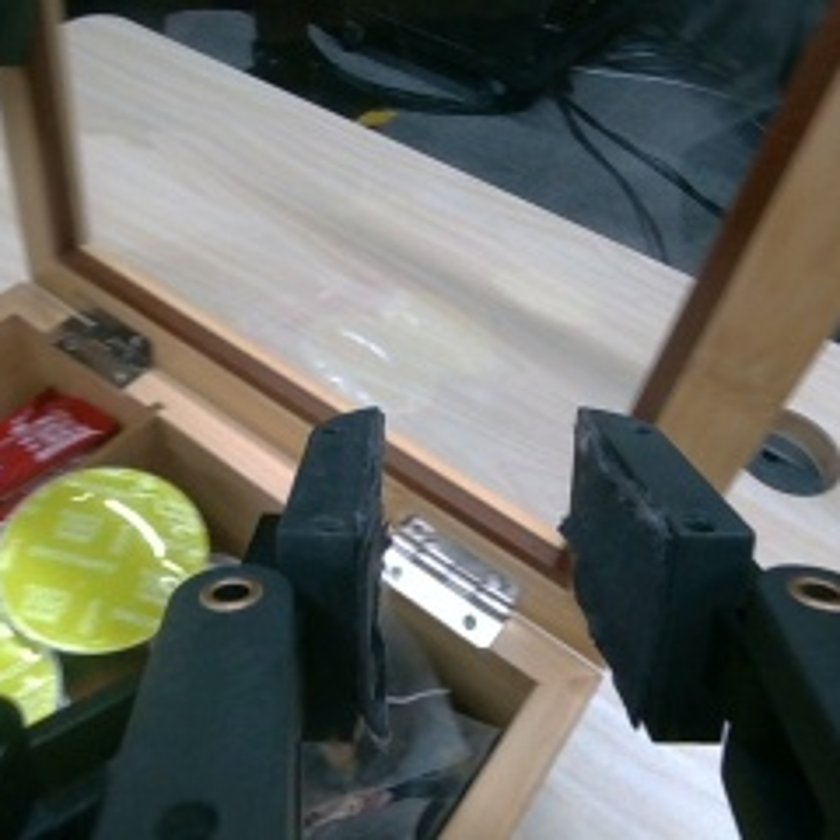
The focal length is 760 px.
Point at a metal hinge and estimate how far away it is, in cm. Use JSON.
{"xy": [435, 572], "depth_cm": 20.4}
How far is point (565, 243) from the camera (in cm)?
42.1
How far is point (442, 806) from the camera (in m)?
0.185
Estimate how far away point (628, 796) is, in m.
0.242
